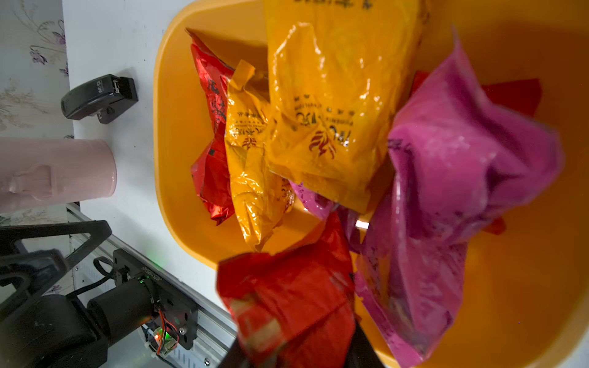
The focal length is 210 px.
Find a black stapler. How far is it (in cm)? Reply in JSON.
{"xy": [105, 96], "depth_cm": 25.5}
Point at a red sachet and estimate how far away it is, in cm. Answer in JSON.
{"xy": [209, 170], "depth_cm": 15.4}
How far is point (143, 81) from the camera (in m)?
0.262
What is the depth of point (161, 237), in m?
0.288
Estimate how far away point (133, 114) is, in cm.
27.9
